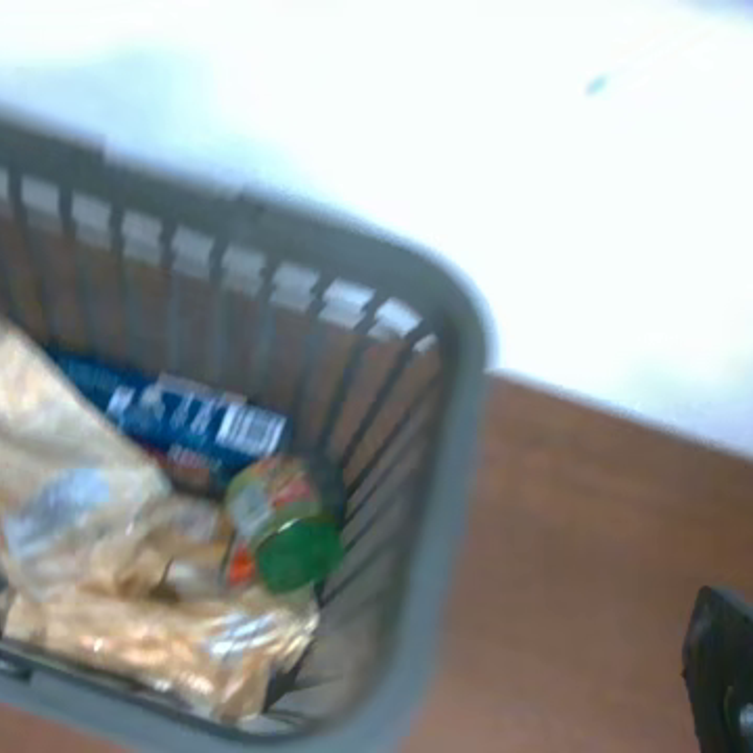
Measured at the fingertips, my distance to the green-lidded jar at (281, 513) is 402 millimeters.
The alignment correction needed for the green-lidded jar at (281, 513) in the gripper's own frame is 42 millimeters to the left and 223 millimeters down.
